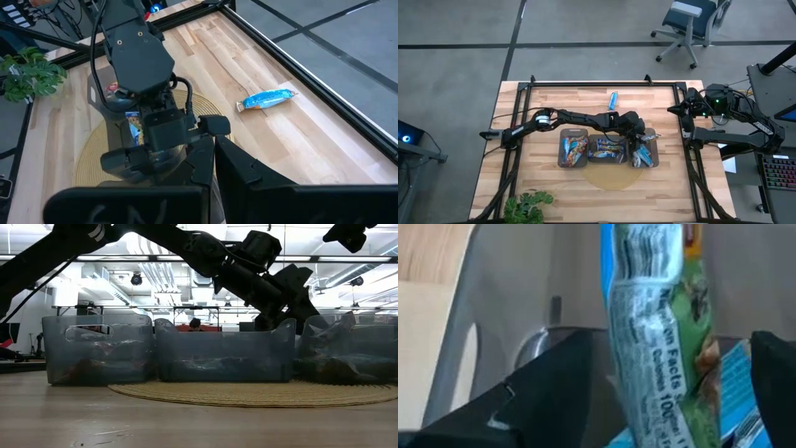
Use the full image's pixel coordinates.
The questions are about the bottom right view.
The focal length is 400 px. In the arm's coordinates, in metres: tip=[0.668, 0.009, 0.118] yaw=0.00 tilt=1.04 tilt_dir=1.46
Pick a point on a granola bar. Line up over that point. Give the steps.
Granola bar: pixel (650, 263)
Going straight down, the gripper lands at: (672, 347)
Gap right in the picture ≈ -0.010 m
Gap up in the picture ≈ 0.012 m
Picture right, in the arm's axes = (cos(yaw), sin(yaw)) = (cos(0.00), sin(0.00)) = (1.000, 0.000)
Picture up, in the arm's axes = (-sin(yaw), cos(yaw)) = (0.000, 1.000)
Move = gap right × picture right + gap up × picture up = -0.010 × (1.000, 0.000) + 0.012 × (0.000, 1.000) = (-0.010, 0.012) m
Goal = tip + move = (0.668, 0.009) + (-0.010, 0.012) = (0.658, 0.021) m
Length of the move = √((-0.010)² + 0.012²) = 0.016 m
Lined up to begin with (within 0.02 m)? 0.016 < 0.02, so yes
